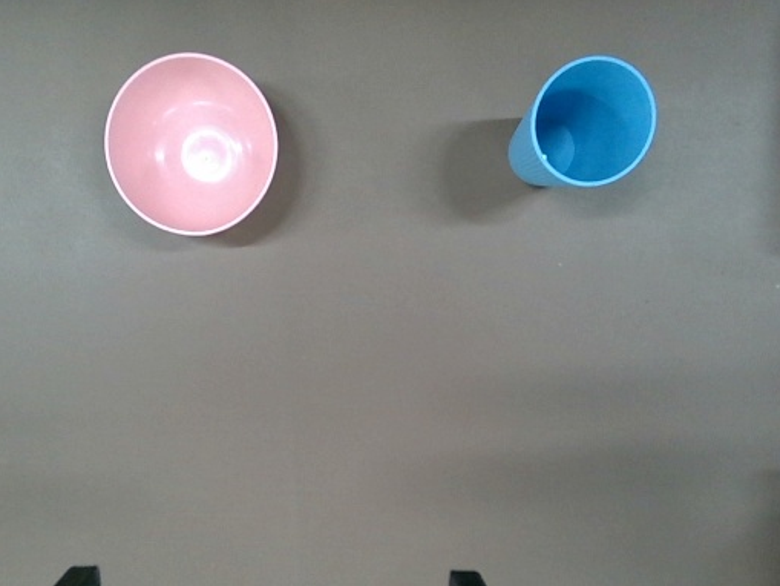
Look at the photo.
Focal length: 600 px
I'm wondering whether the bowl @ 190,134 is less wide than 200 millimeters.
Answer: Yes
What depth does the camera see the bowl @ 190,134 at? Measure in millimeters.
Answer: 502 millimeters
